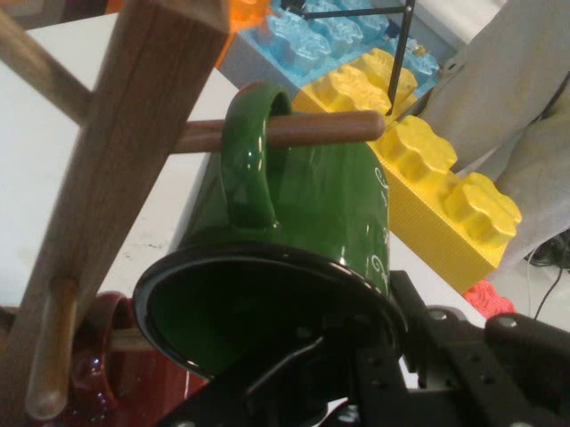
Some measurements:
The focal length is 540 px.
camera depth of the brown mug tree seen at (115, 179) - 0.151 m
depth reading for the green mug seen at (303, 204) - 0.154 m
